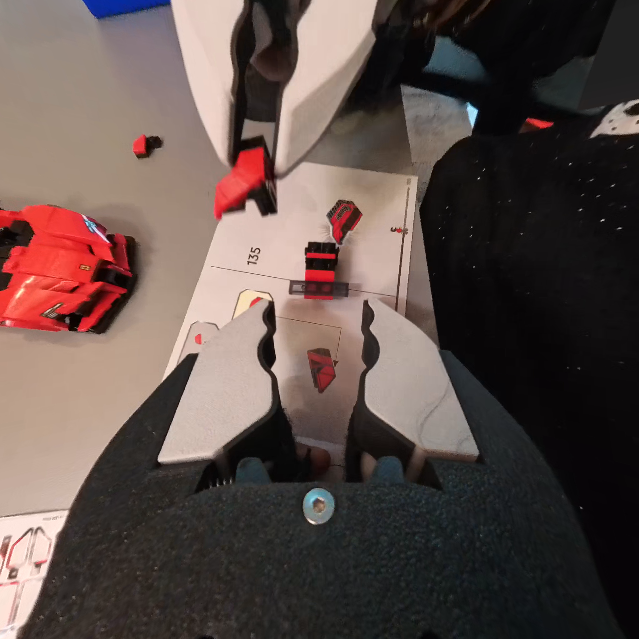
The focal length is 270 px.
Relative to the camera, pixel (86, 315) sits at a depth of 149 millimetres.
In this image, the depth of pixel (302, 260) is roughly 169 millimetres.
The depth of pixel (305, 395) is 144 millimetres.
